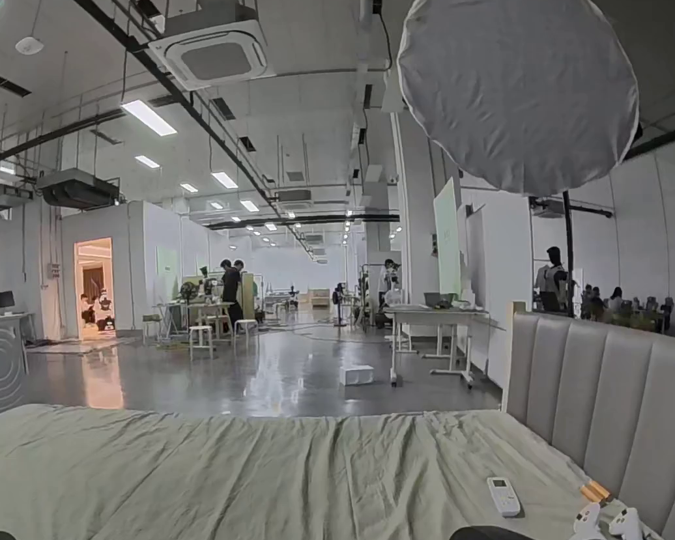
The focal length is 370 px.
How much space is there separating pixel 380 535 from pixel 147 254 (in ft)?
23.98

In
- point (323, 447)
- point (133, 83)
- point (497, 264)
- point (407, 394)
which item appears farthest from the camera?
point (133, 83)

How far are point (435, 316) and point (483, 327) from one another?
0.58 meters

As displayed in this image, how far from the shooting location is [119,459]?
0.73 metres

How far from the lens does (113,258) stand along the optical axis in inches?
261.57

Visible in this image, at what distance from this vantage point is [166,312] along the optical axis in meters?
6.17

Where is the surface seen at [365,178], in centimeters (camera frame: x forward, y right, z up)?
(793.3, 64.2, 196.2)

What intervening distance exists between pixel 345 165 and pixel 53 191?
20.314ft

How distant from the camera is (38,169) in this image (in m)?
5.86

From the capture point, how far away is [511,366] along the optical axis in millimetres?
1196

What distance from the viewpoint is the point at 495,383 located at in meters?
3.24

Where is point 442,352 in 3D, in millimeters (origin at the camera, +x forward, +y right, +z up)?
(5009, 1483, -1072)

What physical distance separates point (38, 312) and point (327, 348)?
5.92 meters

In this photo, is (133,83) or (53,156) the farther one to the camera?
(53,156)

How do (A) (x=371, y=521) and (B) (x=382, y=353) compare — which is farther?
(B) (x=382, y=353)

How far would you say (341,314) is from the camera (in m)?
7.21

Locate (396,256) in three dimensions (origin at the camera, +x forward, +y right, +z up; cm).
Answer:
(777.0, 122.8, 30.6)

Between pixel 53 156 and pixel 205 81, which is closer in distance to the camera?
pixel 205 81

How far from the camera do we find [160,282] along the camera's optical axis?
6.97 metres

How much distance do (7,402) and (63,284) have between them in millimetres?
5670

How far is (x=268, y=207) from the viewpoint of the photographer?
317.09 inches

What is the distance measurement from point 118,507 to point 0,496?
0.31m

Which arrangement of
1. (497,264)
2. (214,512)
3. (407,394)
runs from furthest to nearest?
(497,264)
(407,394)
(214,512)
